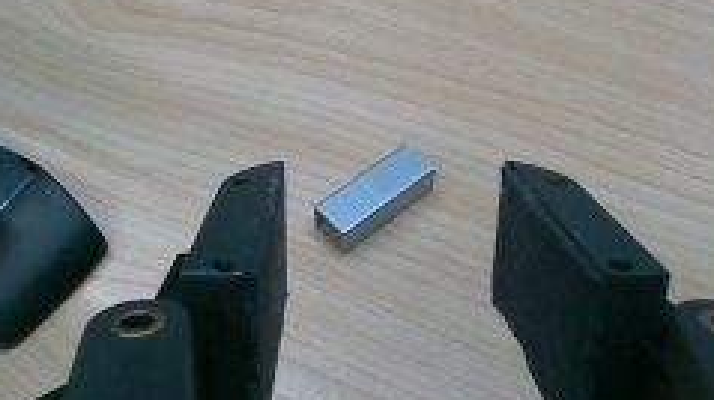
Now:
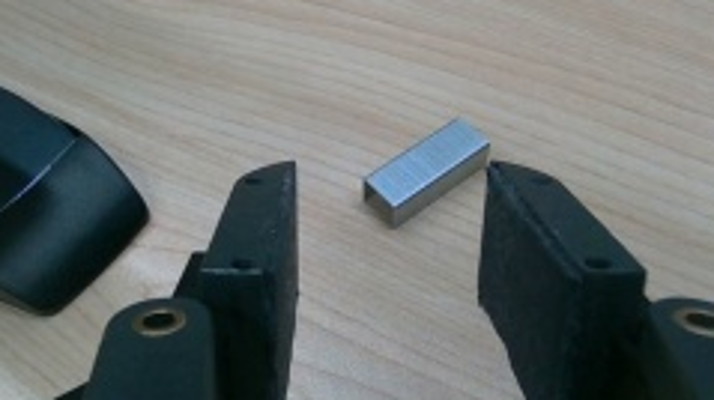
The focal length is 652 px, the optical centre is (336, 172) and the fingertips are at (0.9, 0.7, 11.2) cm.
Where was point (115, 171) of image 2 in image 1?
[72, 204]
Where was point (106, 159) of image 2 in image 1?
[63, 193]
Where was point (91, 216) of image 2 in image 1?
[48, 249]
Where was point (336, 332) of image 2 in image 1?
[288, 357]
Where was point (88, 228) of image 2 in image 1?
[45, 261]
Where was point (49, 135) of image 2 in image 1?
[7, 170]
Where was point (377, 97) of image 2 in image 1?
[329, 125]
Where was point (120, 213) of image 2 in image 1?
[78, 245]
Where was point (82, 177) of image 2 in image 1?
[39, 211]
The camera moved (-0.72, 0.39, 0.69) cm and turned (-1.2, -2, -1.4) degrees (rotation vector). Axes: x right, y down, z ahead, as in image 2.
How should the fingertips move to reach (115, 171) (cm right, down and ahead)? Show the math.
Match in image 1: (72, 204)
Lens distortion: small
Without the rotation = (72, 204) rotated by (1.2, 2, 1.4) degrees = (98, 184)
Parallax in x = 98 - 115 = -17 px
Pixels from centre = 98 - 336 = -238 px
Depth = (focal length * move right - pixels from centre * move ahead) / parallax = (652 * (-0.72) - (-238) * 0.69) / (-17) = (-469.44 - (-164.22)) / (-17) = -305.22 / (-17) = 18.0 cm
Right of the camera = (x - centre x) * depth / focal length = (115 - 336) * 18.0 / 652 = -6.1 cm
Down from the camera = (y - centre y) * depth / focal length = (171 - 172) * 18.0 / 652 = 0.0 cm
Offset = (right, down, depth) - fingertips = (-6.1, 0.0, 18.0) - (0.9, 0.7, 11.2) = (-7.0, -0.7, 6.8) cm
Between the fingers? no
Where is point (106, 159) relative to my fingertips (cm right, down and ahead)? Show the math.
Match in image 1: (63, 193)
Lens distortion: small
Without the rotation = (63, 193) rotated by (1.2, 2, 1.4) degrees = (89, 173)
Parallax in x = 89 - 106 = -17 px
Pixels from centre = 89 - 336 = -247 px
Depth = (focal length * move right - pixels from centre * move ahead) / parallax = (652 * (-0.72) - (-247) * 0.69) / (-17) = (-469.44 - (-170.43)) / (-17) = -299.01 / (-17) = 17.6 cm
Right of the camera = (x - centre x) * depth / focal length = (106 - 336) * 17.6 / 652 = -6.2 cm
Down from the camera = (y - centre y) * depth / focal length = (159 - 172) * 17.6 / 652 = -0.4 cm
Offset = (right, down, depth) - fingertips = (-6.2, -0.4, 17.6) - (0.9, 0.7, 11.2) = (-7.1, -1.1, 6.4) cm
Between the fingers? no
